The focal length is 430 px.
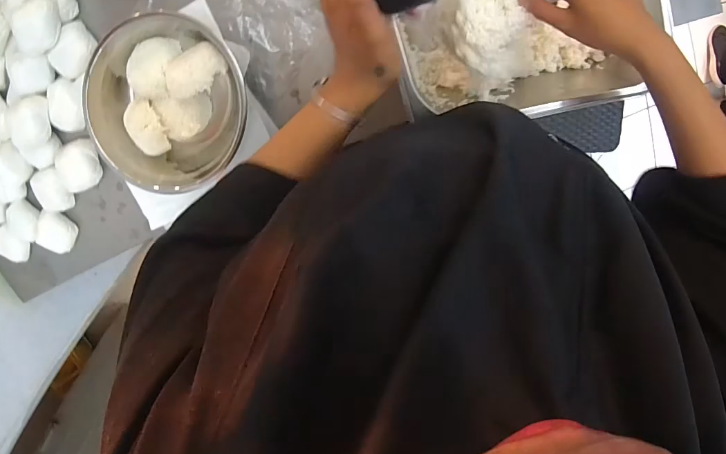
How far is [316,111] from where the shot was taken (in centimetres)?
33.1

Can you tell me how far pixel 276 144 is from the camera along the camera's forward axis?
0.33m

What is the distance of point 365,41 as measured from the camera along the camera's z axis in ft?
0.92

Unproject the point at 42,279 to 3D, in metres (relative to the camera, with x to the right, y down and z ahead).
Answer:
(-0.662, 0.115, 0.689)

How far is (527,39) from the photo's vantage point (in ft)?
1.52

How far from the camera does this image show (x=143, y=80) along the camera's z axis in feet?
1.54

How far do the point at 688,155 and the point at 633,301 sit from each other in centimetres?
19.9

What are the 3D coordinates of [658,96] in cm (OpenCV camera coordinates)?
(24.4, -10.5, 27.5)

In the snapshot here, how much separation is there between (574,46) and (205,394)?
524 mm

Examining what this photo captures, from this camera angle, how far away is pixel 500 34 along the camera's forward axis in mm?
339

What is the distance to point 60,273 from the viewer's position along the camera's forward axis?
676 mm

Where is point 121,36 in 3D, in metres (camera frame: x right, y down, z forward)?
(-0.314, -0.244, 0.445)

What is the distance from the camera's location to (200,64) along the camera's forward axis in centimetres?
44.4

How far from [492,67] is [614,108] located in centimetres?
68.0

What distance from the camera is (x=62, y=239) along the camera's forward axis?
0.62 metres

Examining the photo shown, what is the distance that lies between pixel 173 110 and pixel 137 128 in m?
0.05
